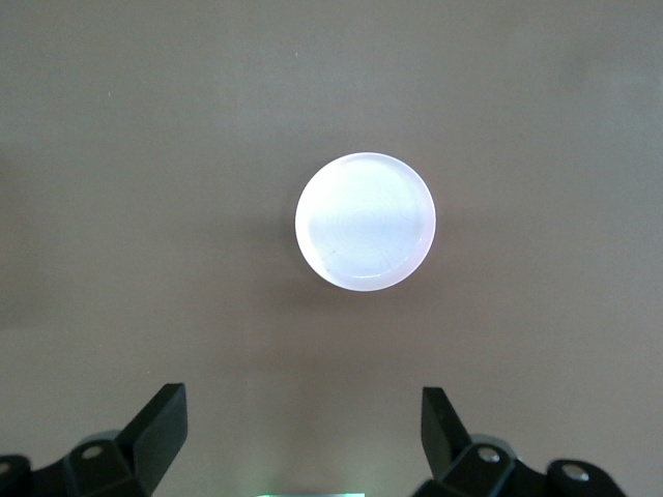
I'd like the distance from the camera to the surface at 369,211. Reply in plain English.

54.1 cm.

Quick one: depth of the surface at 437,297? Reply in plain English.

I'd estimate 57.4 cm.

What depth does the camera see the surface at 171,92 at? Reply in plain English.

That's 50.4 cm.

